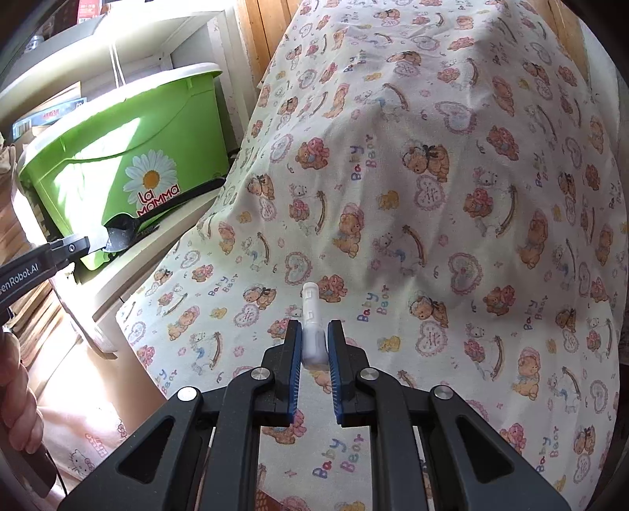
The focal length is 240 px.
> Is the spot at (x=160, y=289) further back in the scene than the spot at (x=297, y=314)? Yes or no?
Yes
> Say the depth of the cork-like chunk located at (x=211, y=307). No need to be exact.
I can't answer that: there isn't a cork-like chunk in the photo.
> Find the small white plastic tube. Give the pixel, then the depth in cm.
(x=311, y=315), 12 centimeters
> Compute the depth of the sheet located at (x=433, y=177) in camera coordinates. No need to be exact.
The camera is 16 centimeters from the sheet located at (x=433, y=177).
